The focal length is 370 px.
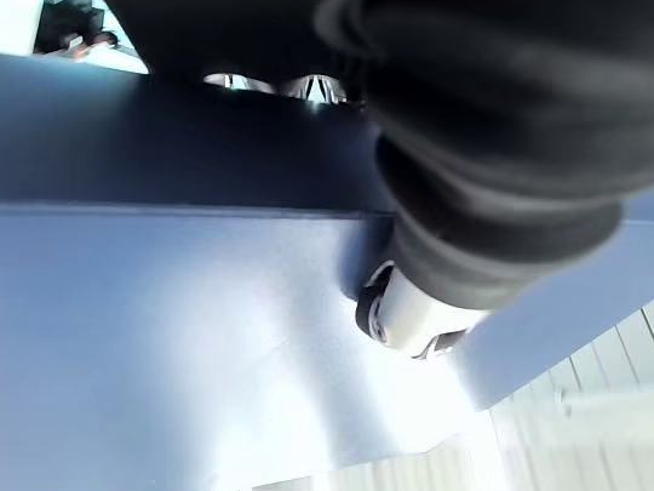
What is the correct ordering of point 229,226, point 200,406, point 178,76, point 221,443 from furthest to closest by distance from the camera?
point 221,443 > point 200,406 > point 178,76 > point 229,226

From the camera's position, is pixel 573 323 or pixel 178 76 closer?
pixel 178 76

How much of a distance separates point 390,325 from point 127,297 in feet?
0.195

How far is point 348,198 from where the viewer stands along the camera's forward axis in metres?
0.076

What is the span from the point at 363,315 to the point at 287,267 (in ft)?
0.096

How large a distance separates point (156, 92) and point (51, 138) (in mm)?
26

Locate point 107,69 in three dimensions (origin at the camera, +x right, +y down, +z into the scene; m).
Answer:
(-0.049, -0.039, 0.084)

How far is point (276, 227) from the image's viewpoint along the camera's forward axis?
0.070 meters

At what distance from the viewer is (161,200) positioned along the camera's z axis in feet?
0.206

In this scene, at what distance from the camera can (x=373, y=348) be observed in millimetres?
120

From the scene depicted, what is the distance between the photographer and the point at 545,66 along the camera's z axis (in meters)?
0.041

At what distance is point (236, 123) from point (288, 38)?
2.0 centimetres

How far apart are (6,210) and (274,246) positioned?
0.136 feet

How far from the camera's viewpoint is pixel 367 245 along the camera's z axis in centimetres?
8.0

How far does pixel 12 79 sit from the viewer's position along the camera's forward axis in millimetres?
73

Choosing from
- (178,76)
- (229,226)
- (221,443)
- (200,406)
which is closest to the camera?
(229,226)

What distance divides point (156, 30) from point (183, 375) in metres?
0.078

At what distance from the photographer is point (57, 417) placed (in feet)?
0.313

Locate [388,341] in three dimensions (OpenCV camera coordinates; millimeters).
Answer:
(16, 25, 96)

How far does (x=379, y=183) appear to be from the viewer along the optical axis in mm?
81

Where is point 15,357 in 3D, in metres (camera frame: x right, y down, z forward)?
(-0.065, 0.023, 0.076)

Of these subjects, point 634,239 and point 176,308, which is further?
point 634,239

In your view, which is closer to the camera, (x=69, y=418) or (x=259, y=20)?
(x=259, y=20)
